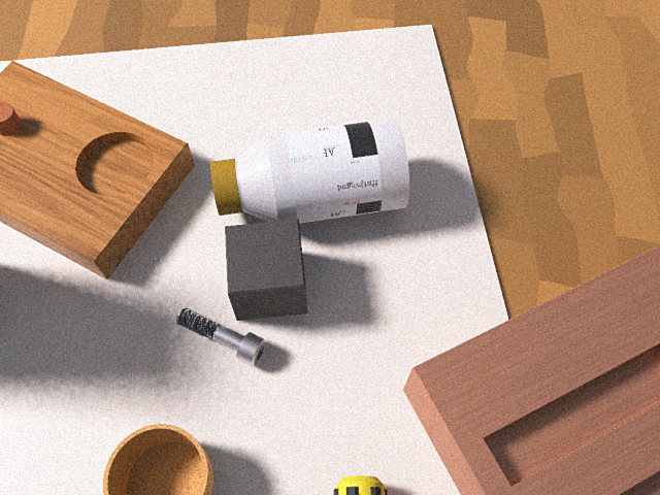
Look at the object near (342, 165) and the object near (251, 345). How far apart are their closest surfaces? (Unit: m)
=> 0.05
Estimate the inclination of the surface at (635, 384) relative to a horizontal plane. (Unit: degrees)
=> 0
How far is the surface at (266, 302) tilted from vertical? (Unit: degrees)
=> 0
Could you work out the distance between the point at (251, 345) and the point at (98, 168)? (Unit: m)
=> 0.14
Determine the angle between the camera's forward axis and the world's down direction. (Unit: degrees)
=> 27
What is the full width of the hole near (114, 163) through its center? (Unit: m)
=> 0.04
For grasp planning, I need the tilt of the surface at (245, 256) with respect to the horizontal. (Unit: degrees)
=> 0
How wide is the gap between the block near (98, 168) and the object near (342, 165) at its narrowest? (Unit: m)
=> 0.02
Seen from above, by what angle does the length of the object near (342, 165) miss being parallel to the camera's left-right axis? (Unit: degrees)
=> 10
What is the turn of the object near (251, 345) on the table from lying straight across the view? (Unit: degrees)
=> 26
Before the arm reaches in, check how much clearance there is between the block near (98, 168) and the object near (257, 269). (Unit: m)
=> 0.05
